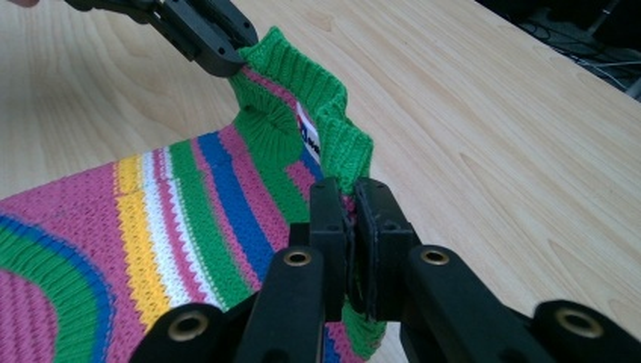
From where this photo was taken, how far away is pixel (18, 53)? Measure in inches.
10.4
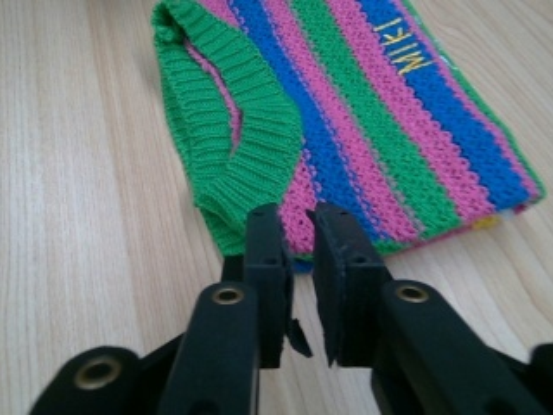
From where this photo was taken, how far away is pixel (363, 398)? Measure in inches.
5.0
